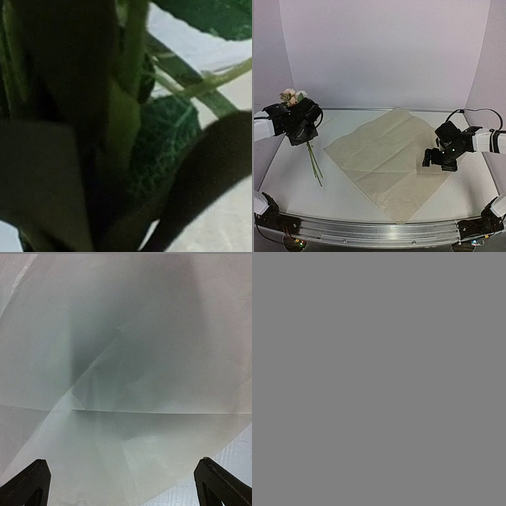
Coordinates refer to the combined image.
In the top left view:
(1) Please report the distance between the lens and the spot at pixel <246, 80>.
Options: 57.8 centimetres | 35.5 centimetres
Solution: 35.5 centimetres
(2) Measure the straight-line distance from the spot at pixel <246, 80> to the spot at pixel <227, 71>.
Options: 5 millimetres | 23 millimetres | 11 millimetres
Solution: 23 millimetres
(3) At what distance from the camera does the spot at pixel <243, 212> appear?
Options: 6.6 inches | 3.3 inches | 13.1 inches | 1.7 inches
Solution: 13.1 inches
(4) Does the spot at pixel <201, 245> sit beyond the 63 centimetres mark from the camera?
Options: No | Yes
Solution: No
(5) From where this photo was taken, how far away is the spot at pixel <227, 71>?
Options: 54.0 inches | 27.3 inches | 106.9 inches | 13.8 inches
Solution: 13.8 inches
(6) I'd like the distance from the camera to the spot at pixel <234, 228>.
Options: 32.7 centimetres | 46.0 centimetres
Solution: 32.7 centimetres
